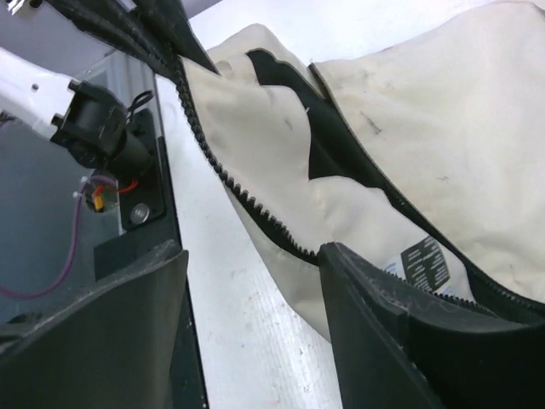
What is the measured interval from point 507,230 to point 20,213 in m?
0.68

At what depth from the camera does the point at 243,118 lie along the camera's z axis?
159 mm

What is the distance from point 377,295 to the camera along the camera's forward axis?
0.09m

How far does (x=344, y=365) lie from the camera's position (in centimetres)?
10.7

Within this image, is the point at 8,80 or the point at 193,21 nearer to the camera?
the point at 8,80

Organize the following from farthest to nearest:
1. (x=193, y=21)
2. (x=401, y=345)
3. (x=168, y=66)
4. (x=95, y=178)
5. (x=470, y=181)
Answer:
1. (x=193, y=21)
2. (x=95, y=178)
3. (x=470, y=181)
4. (x=168, y=66)
5. (x=401, y=345)

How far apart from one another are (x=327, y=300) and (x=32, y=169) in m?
0.67

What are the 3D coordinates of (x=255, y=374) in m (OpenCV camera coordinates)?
(-0.017, 0.175, 0.379)

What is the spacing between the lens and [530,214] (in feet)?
1.06

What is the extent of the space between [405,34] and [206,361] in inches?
18.37

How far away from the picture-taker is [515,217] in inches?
12.78

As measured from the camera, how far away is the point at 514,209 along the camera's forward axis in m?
0.33

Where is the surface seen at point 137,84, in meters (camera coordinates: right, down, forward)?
(-0.229, -0.203, 0.616)

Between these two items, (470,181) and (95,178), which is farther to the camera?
(95,178)

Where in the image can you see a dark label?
(424, 259)

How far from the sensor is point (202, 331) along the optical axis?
41.6 centimetres

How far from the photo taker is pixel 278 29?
0.56 meters

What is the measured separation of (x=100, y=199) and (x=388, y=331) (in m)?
0.54
